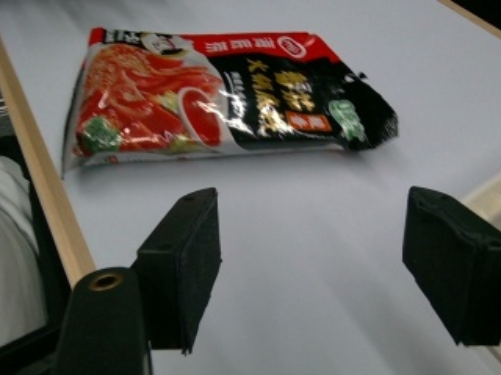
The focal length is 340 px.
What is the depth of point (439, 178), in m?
0.268
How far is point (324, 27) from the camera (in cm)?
38.0
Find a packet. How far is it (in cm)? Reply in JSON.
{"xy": [183, 97], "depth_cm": 23.6}
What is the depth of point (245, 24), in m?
0.359
